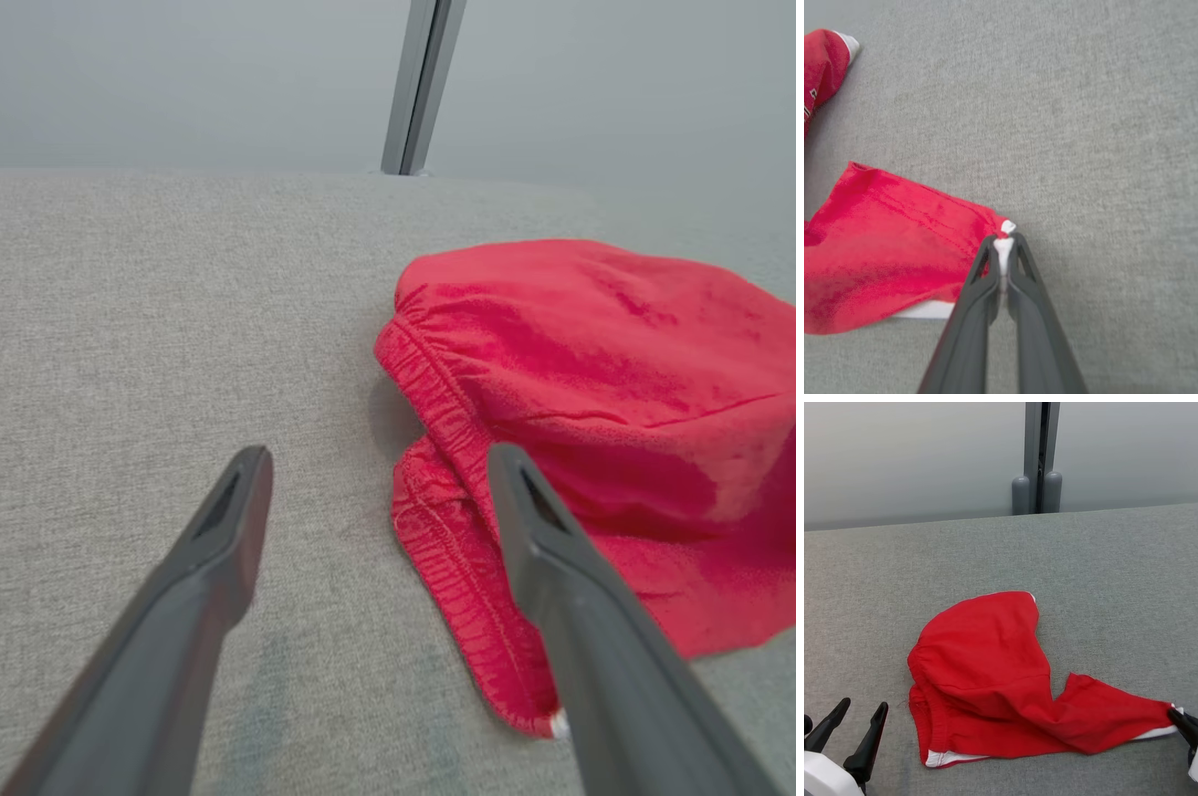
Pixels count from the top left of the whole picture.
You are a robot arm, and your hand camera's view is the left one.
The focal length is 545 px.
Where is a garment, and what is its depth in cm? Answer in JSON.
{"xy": [659, 377], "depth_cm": 17.6}
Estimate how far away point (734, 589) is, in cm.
19.5
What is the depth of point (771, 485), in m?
0.181
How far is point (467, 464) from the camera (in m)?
0.180
